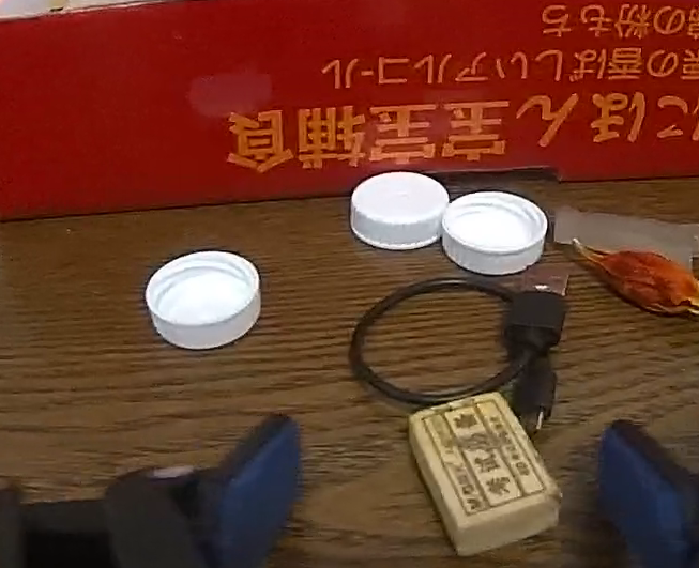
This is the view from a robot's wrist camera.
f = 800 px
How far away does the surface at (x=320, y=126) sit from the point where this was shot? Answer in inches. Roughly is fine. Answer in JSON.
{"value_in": 9}
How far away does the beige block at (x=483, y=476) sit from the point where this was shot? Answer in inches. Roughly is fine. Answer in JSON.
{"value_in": 6}
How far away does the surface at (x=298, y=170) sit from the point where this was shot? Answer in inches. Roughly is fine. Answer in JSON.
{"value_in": 10}
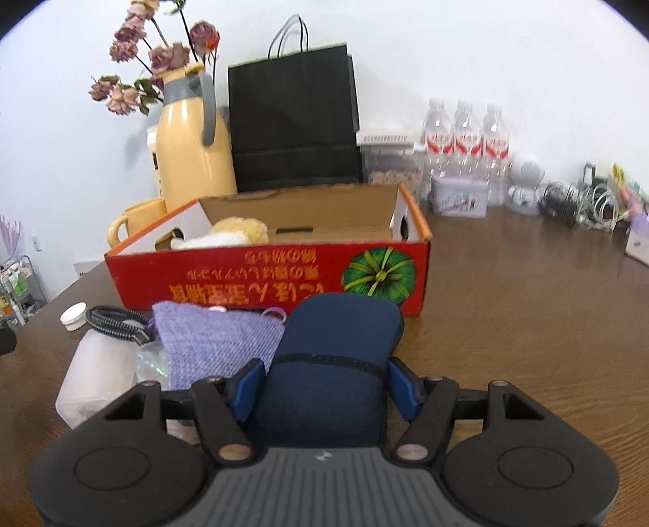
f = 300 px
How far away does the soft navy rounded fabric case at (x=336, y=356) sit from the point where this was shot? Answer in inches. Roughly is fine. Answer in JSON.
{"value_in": 5}
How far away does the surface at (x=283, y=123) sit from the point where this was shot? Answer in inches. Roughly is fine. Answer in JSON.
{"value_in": 20}
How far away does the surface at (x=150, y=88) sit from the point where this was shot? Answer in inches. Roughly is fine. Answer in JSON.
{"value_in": 19}
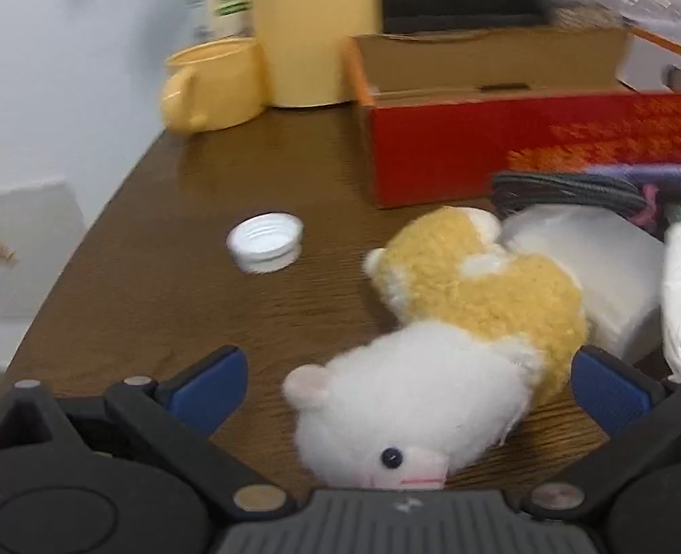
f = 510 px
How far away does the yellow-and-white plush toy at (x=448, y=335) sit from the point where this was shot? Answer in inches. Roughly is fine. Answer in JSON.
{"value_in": 6}
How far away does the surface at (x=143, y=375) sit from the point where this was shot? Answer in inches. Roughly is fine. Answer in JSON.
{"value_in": 9}
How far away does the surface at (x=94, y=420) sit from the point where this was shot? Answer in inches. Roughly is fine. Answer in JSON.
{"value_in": 4}
